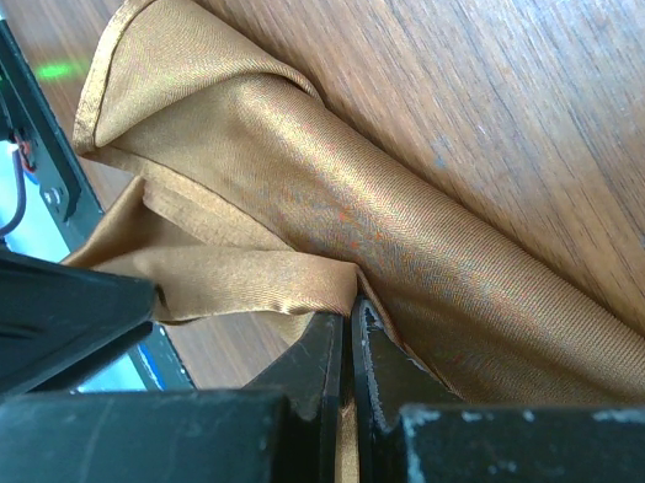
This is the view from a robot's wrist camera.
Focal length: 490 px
**Question:** Pixel (581, 182) — depth?
**Answer:** 9.3 cm

**Question:** What is the direct line distance between pixel (630, 199) and pixel (593, 304)?
**Answer:** 2.4 cm

**Question:** Say which is nearer to the lens: pixel (630, 199) or pixel (233, 232).
**Answer:** pixel (630, 199)

**Question:** What distance separates pixel (416, 96) from pixel (233, 232)?
**Answer:** 8.8 cm

**Question:** Depth estimate for pixel (270, 52), please.
**Answer:** 15.0 cm

